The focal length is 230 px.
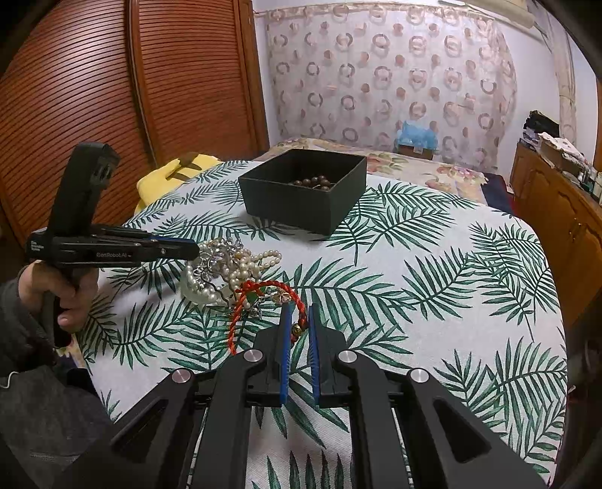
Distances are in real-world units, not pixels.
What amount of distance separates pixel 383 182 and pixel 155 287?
1.176ft

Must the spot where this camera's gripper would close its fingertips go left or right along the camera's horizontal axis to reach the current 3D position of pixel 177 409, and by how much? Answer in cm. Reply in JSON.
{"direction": "left", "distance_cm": 3.8}

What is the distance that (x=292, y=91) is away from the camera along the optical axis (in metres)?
1.870

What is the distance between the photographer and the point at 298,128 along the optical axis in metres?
2.130

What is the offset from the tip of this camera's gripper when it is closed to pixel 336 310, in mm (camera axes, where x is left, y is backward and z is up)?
(-29, -57, -11)

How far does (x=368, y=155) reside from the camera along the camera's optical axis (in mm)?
1244

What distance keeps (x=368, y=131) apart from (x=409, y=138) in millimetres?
395

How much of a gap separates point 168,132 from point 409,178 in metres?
1.159

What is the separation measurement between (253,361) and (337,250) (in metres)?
0.180

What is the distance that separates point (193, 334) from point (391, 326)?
165 millimetres

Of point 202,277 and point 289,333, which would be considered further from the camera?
point 202,277

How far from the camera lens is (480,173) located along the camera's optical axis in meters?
1.024

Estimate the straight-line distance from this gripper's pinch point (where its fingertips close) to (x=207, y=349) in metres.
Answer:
0.095

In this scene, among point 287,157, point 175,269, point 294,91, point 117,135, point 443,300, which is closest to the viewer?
point 443,300

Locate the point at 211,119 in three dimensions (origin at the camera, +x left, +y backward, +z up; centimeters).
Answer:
(46.3, -100.6, 70.6)

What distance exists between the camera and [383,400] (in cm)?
5.5

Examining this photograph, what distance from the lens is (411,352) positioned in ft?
0.486

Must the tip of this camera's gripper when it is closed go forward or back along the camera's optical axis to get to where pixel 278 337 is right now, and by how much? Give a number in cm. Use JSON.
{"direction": "back", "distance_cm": 3.5}

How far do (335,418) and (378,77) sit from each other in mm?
2213

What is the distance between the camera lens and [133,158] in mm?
730

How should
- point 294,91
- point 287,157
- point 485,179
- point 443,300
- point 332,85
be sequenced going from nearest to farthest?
point 443,300, point 287,157, point 485,179, point 332,85, point 294,91

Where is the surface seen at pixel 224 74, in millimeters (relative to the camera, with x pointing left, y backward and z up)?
(416, -952, 995)

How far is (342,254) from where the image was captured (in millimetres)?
235

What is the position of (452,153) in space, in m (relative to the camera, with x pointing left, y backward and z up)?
(-1.343, -1.569, 0.883)

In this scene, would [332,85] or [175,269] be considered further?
[332,85]

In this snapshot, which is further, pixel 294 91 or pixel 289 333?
pixel 294 91

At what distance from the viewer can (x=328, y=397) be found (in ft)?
0.213
